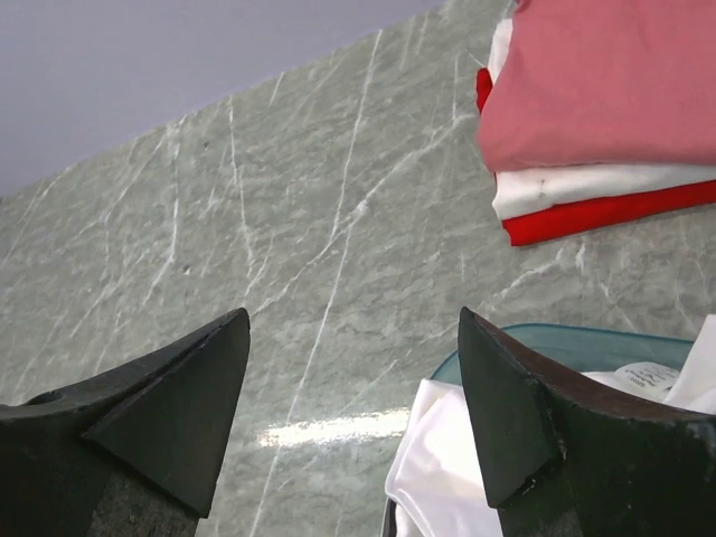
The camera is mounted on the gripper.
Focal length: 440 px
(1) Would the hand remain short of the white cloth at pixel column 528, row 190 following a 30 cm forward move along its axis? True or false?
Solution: false
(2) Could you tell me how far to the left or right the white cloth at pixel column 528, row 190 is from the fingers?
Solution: right: 13.0 cm
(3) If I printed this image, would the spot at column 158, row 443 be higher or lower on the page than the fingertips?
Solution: lower
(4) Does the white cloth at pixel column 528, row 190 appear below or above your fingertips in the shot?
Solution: above
